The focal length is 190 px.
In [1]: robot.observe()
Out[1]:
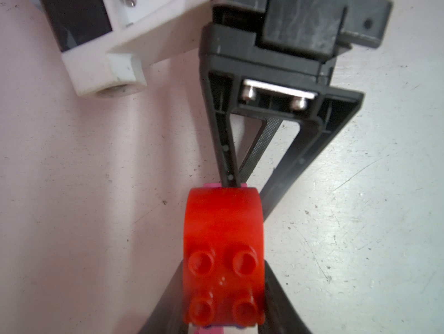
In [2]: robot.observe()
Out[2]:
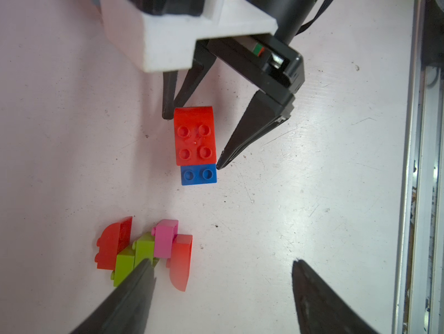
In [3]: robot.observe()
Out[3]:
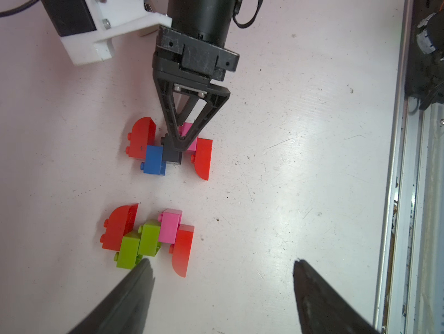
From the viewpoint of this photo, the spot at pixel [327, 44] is thirty centimetres away.
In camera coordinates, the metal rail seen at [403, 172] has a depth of twenty-nine centimetres.
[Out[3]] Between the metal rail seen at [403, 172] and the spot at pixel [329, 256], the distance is seventeen centimetres.
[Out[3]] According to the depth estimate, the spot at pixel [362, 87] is thirty centimetres from the camera.
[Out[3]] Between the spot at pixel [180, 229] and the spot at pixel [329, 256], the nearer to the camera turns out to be the spot at pixel [180, 229].
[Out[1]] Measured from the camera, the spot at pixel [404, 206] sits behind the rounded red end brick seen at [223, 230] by nine centimetres.
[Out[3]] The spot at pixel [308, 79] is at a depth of twenty-nine centimetres.
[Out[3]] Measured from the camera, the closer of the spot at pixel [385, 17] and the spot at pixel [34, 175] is the spot at pixel [34, 175].
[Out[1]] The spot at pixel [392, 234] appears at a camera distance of sixteen centimetres.
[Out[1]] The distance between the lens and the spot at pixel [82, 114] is eighteen centimetres.
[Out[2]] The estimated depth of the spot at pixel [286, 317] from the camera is twenty-four centimetres.
